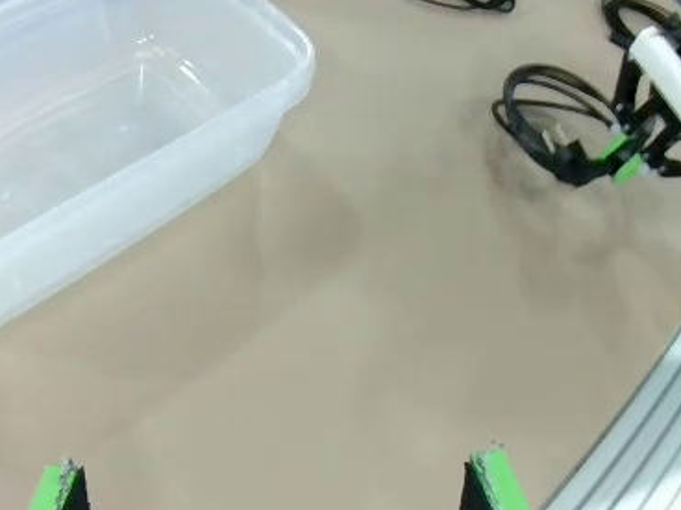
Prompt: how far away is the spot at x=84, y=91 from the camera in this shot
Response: Close to 53.5 cm.

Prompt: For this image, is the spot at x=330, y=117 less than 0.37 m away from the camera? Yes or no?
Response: No.

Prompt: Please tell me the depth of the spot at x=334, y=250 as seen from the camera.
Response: The spot at x=334, y=250 sits about 52.7 cm away.

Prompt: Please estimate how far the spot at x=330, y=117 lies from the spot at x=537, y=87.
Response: About 26.2 cm apart.

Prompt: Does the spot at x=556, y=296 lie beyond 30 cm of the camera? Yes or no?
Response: Yes.

